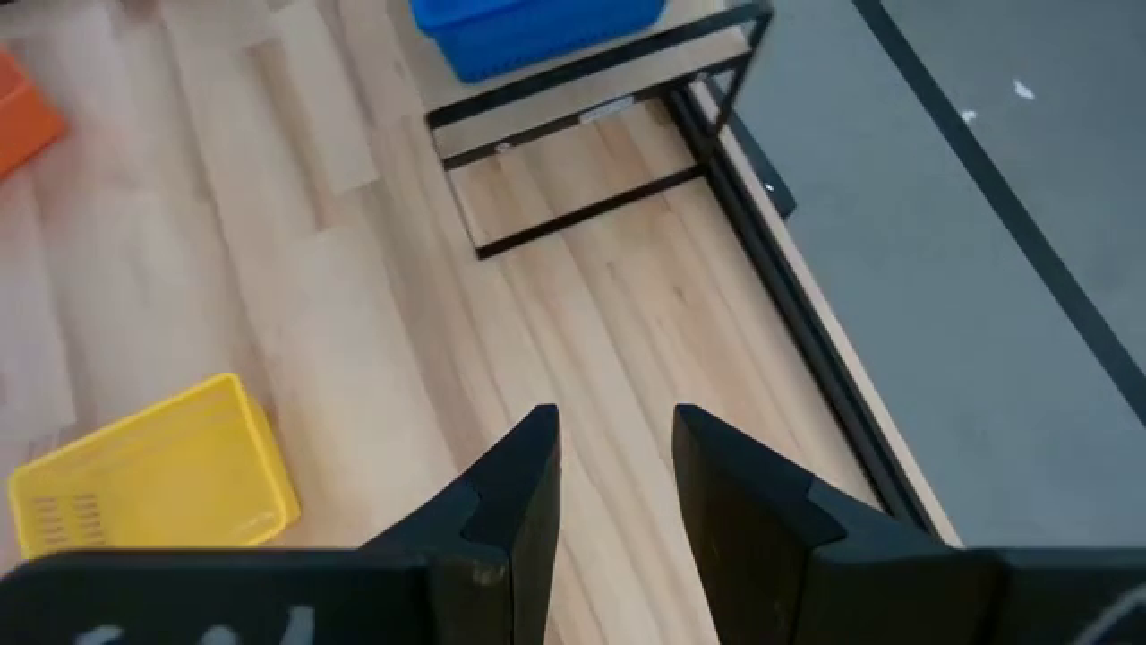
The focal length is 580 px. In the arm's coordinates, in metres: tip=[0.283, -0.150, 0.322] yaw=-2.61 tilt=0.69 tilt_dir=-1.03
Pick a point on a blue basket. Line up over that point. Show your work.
Blue basket: pixel (495, 34)
Going straight down, the gripper lands at: (583, 498)
Error right in the image ~ -0.051 m
Error up in the image ~ 0.224 m
Image right, in the arm's axes = (cos(yaw), sin(yaw)) = (cos(-2.61), sin(-2.61)) = (-0.862, -0.507)
Image up, in the arm's axes = (-sin(yaw), cos(yaw)) = (0.507, -0.862)
Move = error right * image right + error up * image up = -0.051 * (-0.862, -0.507) + 0.224 * (0.507, -0.862) = (0.158, -0.167) m
Target = tip + move = (0.283, -0.150) + (0.158, -0.167) = (0.441, -0.317) m
Length of the move = sqrt(0.158**2 + (-0.167)**2) = 0.230 m
Lined up already (within 0.02 m)? 0.230 >= 0.02, so no
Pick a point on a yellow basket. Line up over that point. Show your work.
Yellow basket: pixel (172, 481)
Going straight down, the gripper lands at: (583, 498)
Error right in the image ~ -0.302 m
Error up in the image ~ 0.008 m
Image right, in the arm's axes = (cos(yaw), sin(yaw)) = (cos(-2.61), sin(-2.61)) = (-0.862, -0.507)
Image up, in the arm's axes = (-sin(yaw), cos(yaw)) = (0.507, -0.862)
Move = error right * image right + error up * image up = -0.302 * (-0.862, -0.507) + 0.008 * (0.507, -0.862) = (0.264, 0.146) m
Target = tip + move = (0.283, -0.150) + (0.264, 0.146) = (0.547, -0.004) m
Length of the move = sqrt(0.264**2 + 0.146**2) = 0.302 m
Lined up already (within 0.02 m)? 0.302 >= 0.02, so no
